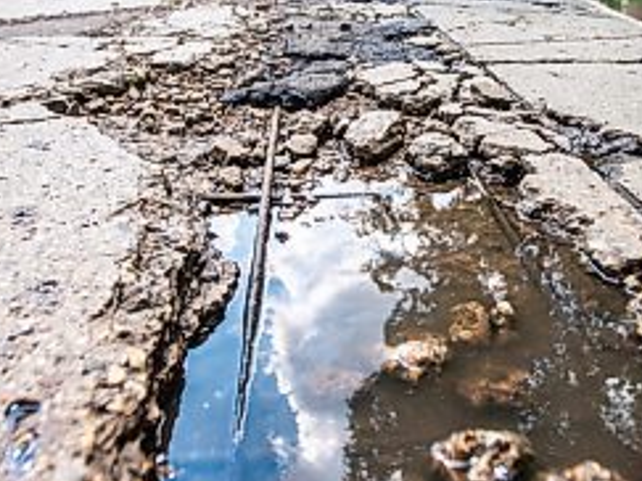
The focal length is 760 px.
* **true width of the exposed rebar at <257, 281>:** 1.4 cm.
